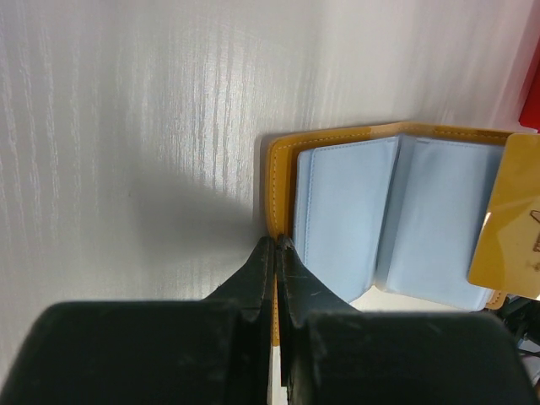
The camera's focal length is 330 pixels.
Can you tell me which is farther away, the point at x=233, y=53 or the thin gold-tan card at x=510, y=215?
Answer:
thin gold-tan card at x=510, y=215
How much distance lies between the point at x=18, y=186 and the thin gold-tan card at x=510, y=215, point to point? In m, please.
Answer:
0.198
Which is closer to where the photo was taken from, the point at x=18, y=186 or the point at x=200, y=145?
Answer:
point at x=18, y=186
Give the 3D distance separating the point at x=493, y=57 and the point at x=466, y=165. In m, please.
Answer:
0.082
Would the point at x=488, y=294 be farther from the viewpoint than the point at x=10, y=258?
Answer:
Yes.
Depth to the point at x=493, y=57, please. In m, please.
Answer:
0.193
